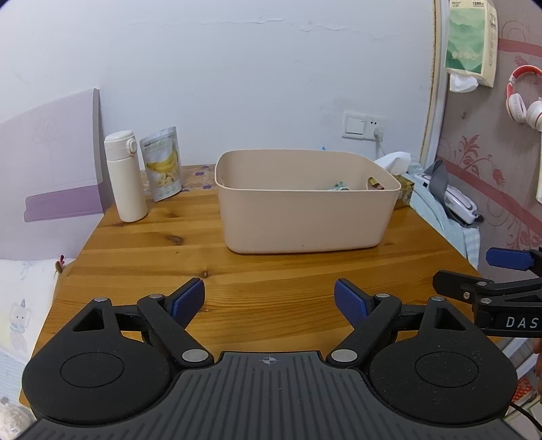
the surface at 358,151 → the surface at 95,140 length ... 87.8 cm
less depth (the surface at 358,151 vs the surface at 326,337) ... The surface at 326,337
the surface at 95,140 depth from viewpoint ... 58.6 cm
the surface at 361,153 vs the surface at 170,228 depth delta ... 40.3 cm
